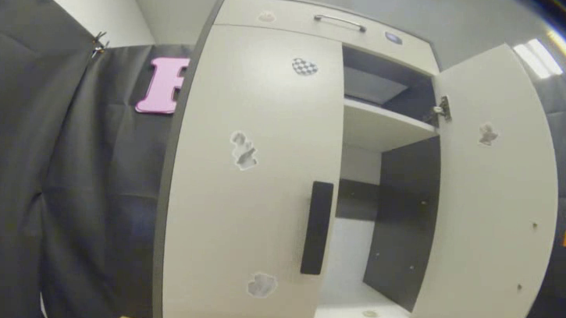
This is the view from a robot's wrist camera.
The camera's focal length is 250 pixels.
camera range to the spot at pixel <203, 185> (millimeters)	364
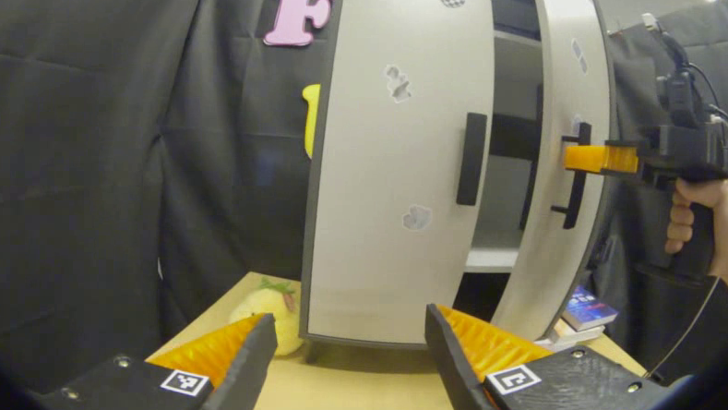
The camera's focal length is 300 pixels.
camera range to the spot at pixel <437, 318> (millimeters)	138
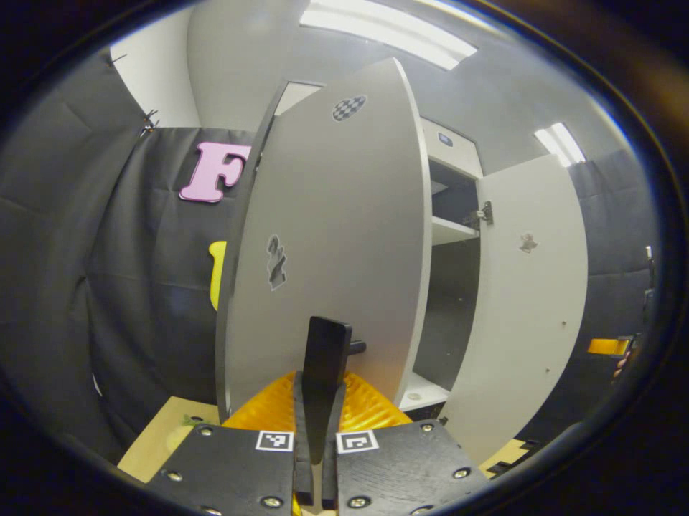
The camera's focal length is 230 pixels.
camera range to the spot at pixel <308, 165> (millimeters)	139
